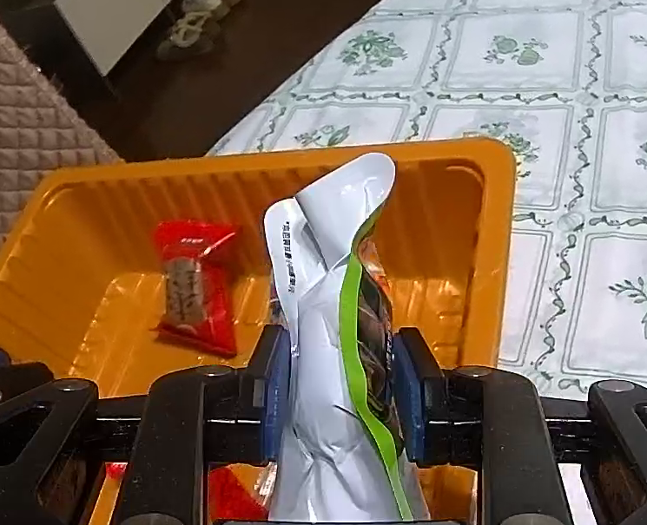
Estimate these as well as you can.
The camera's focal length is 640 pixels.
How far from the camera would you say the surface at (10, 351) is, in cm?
32.4
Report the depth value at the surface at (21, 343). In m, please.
0.329
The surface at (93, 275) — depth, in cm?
37.4
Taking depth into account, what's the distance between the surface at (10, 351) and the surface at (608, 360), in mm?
296
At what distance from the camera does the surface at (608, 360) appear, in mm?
249
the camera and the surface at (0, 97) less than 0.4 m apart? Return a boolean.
false
